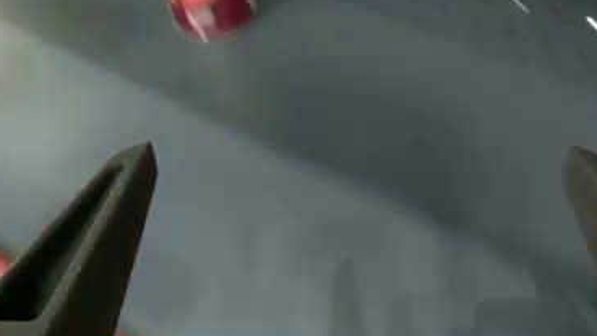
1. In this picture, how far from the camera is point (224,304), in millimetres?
298 millimetres, roughly.
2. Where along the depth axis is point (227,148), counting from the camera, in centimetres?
36.0 centimetres from the camera.
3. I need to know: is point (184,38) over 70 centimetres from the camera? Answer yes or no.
No
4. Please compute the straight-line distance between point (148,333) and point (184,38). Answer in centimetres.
Straight line: 23.4 centimetres.
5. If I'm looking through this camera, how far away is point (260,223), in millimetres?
325 millimetres.
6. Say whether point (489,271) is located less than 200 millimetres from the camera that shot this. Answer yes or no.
No
